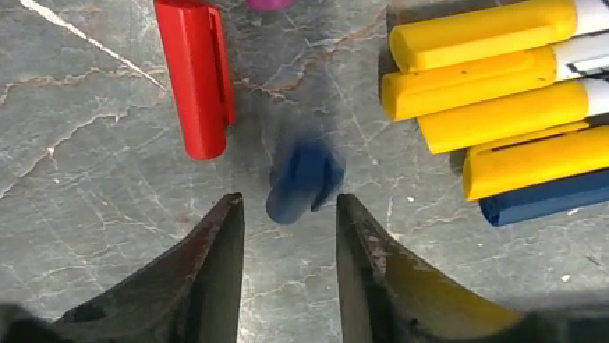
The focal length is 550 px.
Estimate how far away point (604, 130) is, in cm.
14.2
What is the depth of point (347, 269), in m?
0.113
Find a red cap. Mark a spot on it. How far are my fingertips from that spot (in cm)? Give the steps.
Where the fingertips would meet: pixel (288, 203), depth ≈ 14.9 cm
Red cap: pixel (191, 23), depth ≈ 12.3 cm
Forward = object depth - fingertip depth = 12.3 - 14.9 = -2.6 cm
Right of the fingertips ≈ -2.1 cm
Down from the fingertips ≈ -4.4 cm
Straight-line distance = sqrt(forward^2 + right^2 + down^2) = sqrt((-2.6)^2 + (-2.1)^2 + (-4.4)^2) = 5.5 cm
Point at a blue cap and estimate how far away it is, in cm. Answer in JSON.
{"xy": [590, 188], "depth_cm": 14.7}
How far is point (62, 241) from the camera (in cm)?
16.7
